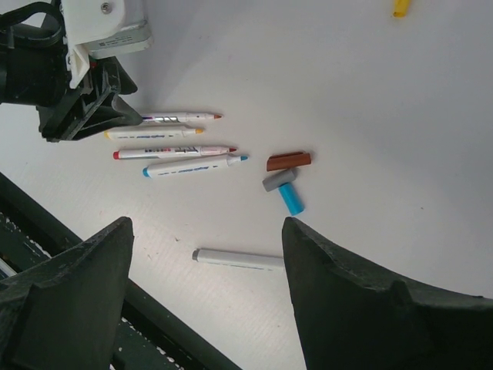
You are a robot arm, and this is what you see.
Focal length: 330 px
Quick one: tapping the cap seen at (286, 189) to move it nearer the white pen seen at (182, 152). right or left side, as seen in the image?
right
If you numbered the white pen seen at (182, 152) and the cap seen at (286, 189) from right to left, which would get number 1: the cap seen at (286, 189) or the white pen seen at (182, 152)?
the cap
